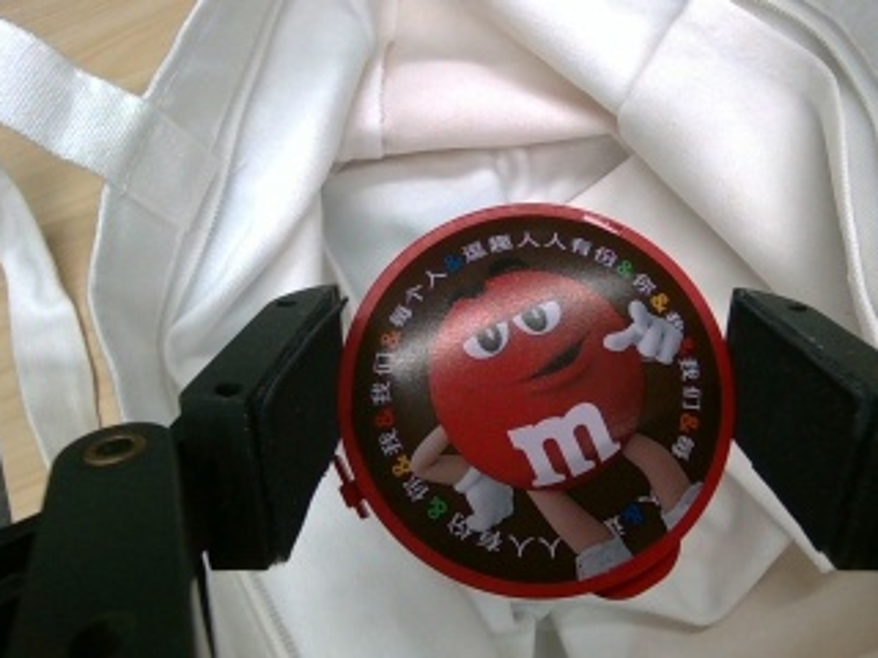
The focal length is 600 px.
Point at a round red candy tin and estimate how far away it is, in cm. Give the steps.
Position in the image: (533, 376)
Edges: (341, 401), (731, 401)
Apparent size = 731 − 341 = 390 px
Real size ≈ 5.7 cm
Depth = focal length × real size / apparent size = 600 × 5.7 / 390 = 8.8 cm
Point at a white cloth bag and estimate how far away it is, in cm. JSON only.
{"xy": [788, 130], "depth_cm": 19.5}
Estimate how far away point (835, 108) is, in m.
0.18
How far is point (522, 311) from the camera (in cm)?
8.6
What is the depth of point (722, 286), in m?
0.21
